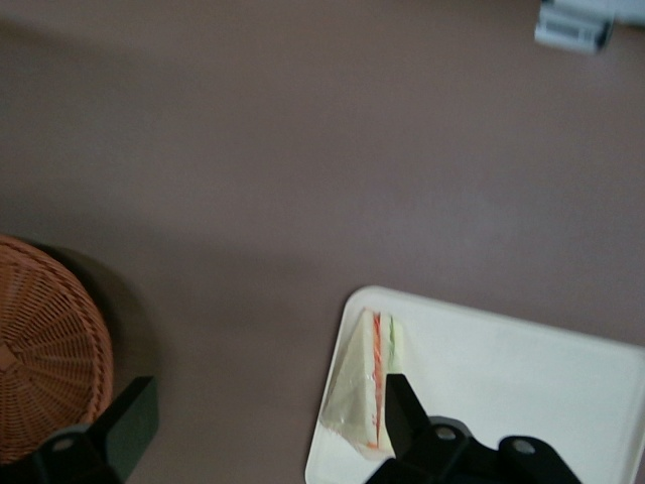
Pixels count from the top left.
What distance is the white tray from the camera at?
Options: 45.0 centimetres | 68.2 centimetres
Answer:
45.0 centimetres
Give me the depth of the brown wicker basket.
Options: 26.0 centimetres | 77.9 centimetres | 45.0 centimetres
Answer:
45.0 centimetres
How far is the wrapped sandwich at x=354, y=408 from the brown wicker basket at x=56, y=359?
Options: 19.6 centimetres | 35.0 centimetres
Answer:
35.0 centimetres
